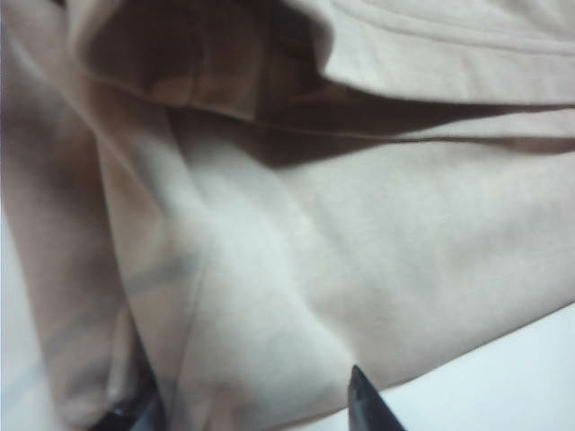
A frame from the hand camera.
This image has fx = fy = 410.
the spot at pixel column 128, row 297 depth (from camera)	10.0 cm
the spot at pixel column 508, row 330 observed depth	14.9 cm
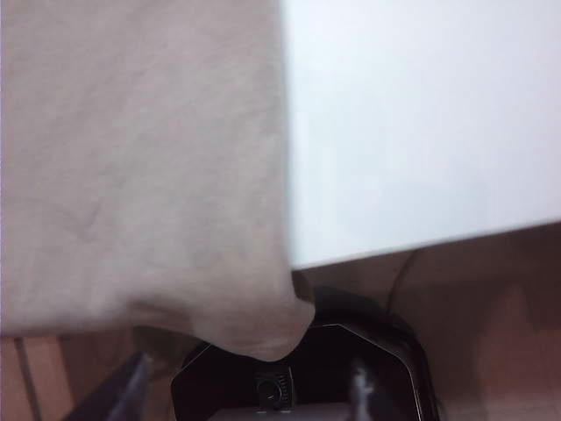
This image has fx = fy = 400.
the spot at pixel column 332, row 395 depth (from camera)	78.5 cm
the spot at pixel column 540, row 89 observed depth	10.1 cm
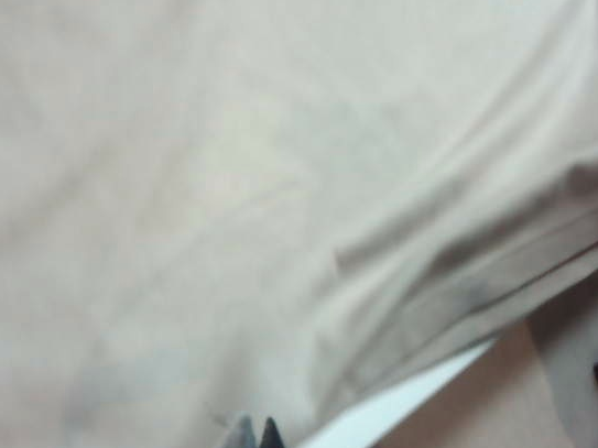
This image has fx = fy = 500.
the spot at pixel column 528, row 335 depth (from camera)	132.0 cm
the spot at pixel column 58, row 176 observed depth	20.2 cm
